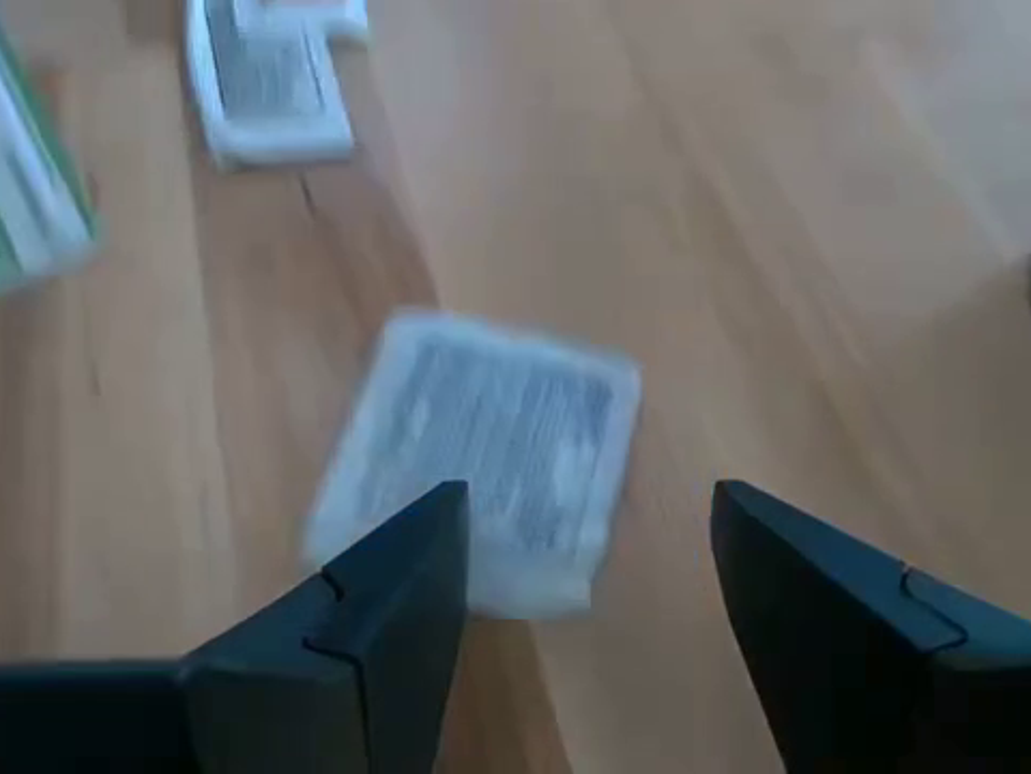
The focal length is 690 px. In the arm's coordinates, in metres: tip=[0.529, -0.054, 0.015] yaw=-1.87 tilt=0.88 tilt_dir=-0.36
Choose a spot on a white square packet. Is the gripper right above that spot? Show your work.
White square packet: pixel (482, 456)
Spot straight below the gripper: (589, 536)
Gap right in the image: about -0.019 m
Gap up in the image: about 0.014 m
Image right, in the arm's axes = (cos(yaw), sin(yaw)) = (cos(-1.87), sin(-1.87)) = (-0.295, -0.956)
Image up, in the arm's axes = (-sin(yaw), cos(yaw)) = (0.956, -0.295)
Move = gap right * image right + gap up * image up = -0.019 * (-0.295, -0.956) + 0.014 * (0.956, -0.295) = (0.019, 0.014) m
New position = tip + move = (0.529, -0.054) + (0.019, 0.014) = (0.548, -0.040) m
Length of the move = sqrt(0.019^2 + 0.014^2) = 0.024 m
Lined up (within 0.02 m)? 0.024 >= 0.02, so no
